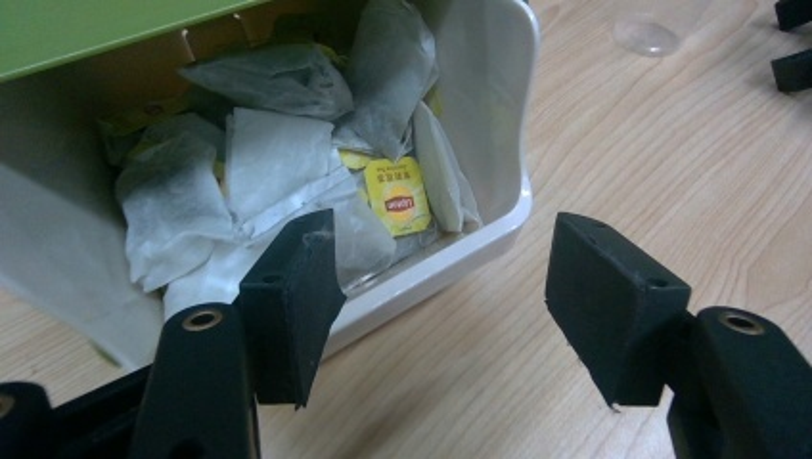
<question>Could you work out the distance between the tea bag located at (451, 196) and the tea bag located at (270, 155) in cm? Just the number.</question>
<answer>7.0</answer>
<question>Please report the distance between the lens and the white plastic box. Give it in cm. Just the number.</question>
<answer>11.3</answer>
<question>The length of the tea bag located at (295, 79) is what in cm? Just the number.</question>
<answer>5.1</answer>
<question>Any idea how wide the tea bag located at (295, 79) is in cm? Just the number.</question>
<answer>2.2</answer>
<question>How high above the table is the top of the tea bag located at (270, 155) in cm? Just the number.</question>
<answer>7.7</answer>
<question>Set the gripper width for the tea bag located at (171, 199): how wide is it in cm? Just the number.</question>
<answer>3.0</answer>
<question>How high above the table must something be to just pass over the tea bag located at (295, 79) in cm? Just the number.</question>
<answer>9.1</answer>
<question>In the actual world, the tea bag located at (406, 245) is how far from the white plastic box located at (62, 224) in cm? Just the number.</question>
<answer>11.5</answer>
